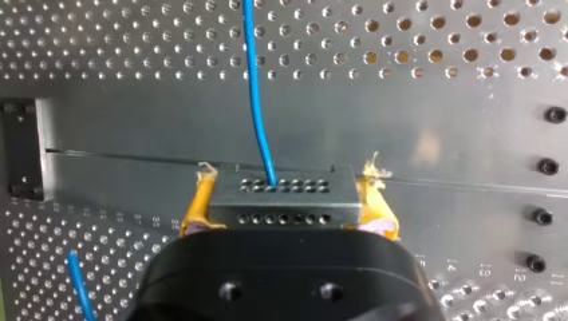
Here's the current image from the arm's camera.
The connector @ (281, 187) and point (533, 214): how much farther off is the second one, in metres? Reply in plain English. 0.129 m behind.
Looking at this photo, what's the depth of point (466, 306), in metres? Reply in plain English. Close to 0.267 m.
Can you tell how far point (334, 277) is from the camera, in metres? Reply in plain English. About 0.074 m from the camera.
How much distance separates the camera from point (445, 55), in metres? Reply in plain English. Roughly 0.248 m from the viewpoint.
